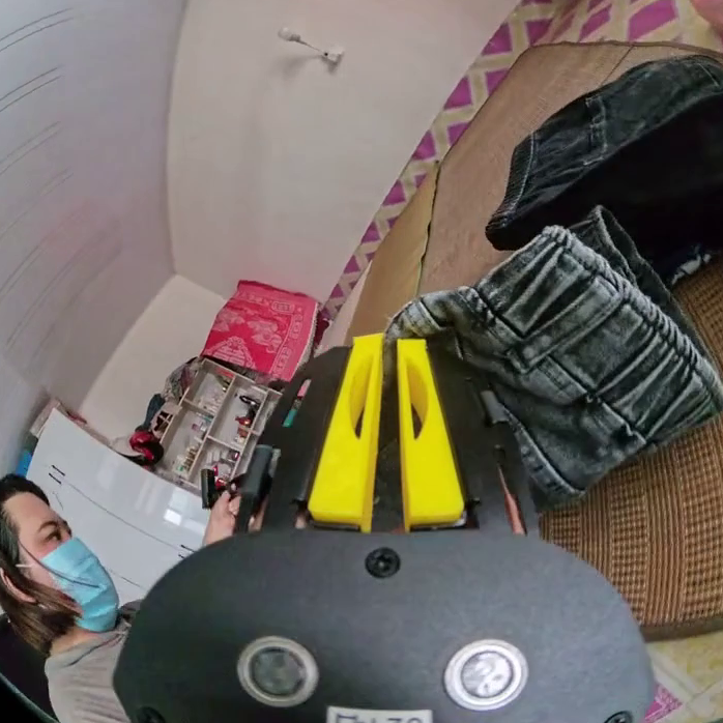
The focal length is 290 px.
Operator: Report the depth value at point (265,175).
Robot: 1.909 meters.
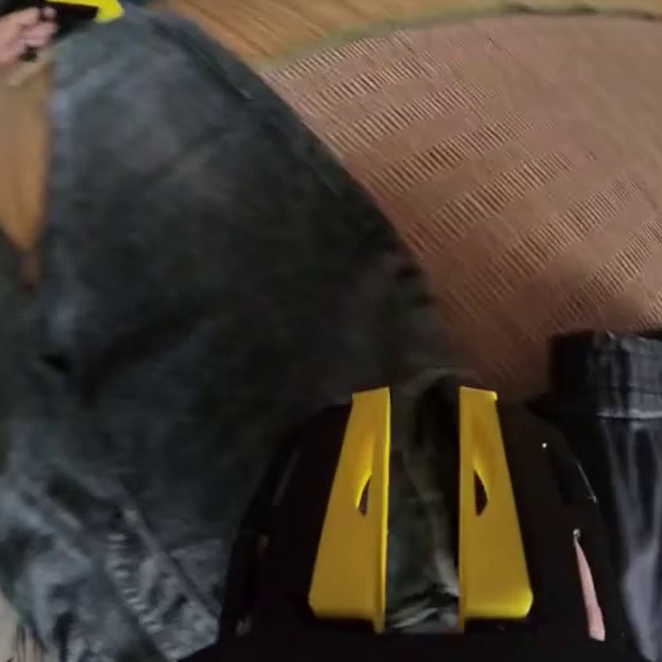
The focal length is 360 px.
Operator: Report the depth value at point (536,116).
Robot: 0.361 meters.
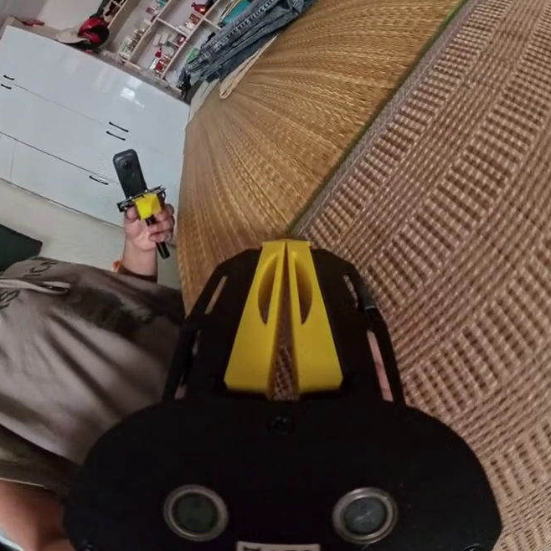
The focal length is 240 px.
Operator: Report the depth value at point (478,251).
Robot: 0.081 meters.
